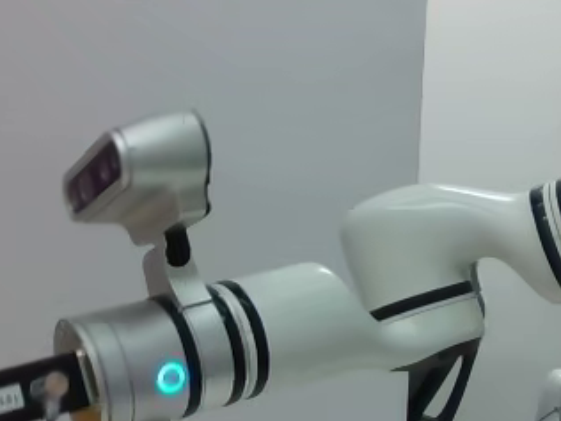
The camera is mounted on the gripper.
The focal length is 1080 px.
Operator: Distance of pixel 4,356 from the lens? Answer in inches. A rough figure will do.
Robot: 34 in.
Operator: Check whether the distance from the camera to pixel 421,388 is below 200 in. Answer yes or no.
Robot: Yes.
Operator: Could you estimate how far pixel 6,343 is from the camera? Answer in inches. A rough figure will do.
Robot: 34 in.
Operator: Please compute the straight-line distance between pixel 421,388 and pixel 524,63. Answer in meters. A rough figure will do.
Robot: 0.85 m.
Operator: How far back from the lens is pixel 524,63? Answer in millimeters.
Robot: 2473 mm.
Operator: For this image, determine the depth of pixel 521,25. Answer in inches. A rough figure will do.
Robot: 97 in.
